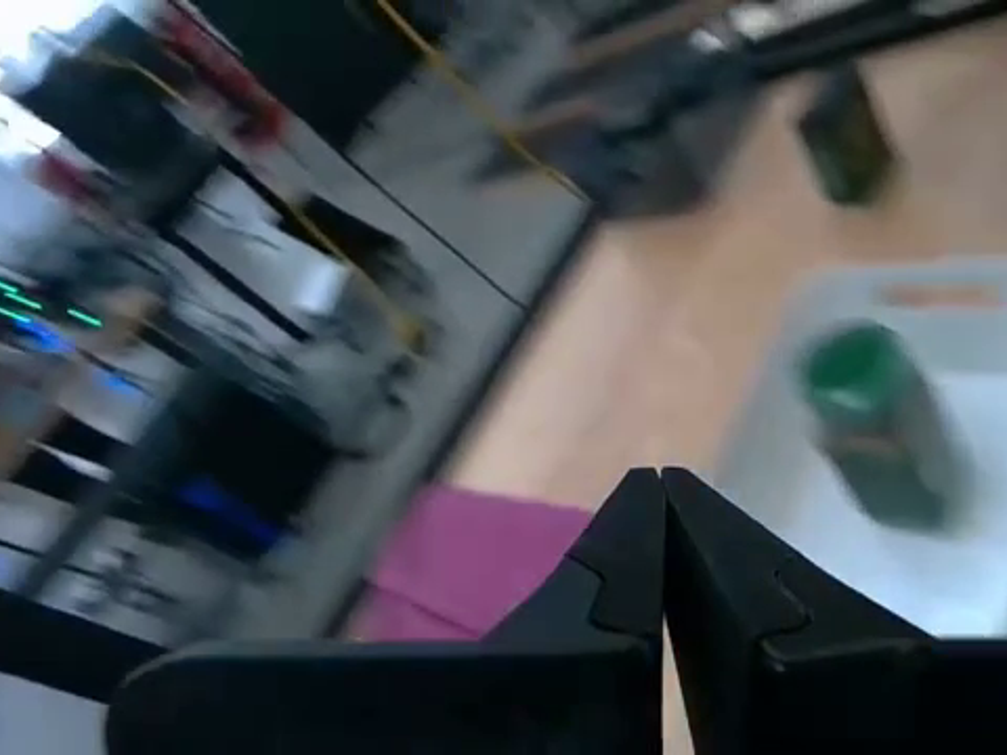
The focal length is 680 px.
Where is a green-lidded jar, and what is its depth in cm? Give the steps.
Location: (888, 447)
Edges: (831, 458), (936, 405)
Size in the image = √((936 − 831)² + (458 − 405)²) = 118 px
True size ≈ 4.7 cm
Distance from the camera = focal length × true size / size in the image = 680 × 4.7 / 118 = 27.1 cm
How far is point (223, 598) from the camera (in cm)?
242.7
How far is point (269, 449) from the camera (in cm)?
238.5
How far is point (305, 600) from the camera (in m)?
2.12
